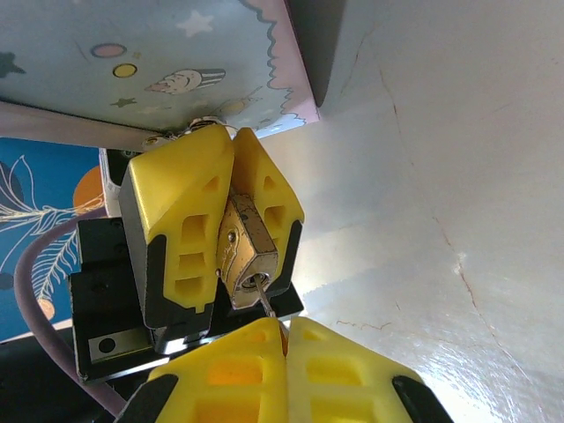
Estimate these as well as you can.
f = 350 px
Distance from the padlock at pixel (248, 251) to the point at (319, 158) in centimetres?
Taking depth into account, the point at (319, 158) and the padlock at pixel (248, 251) are 13.9 centimetres apart.
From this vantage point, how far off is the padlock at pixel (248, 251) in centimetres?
The padlock at pixel (248, 251) sits 10.4 centimetres from the camera.
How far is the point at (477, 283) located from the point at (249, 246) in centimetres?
The real-world distance between the point at (477, 283) and the point at (249, 246) is approximately 8.6 centimetres.
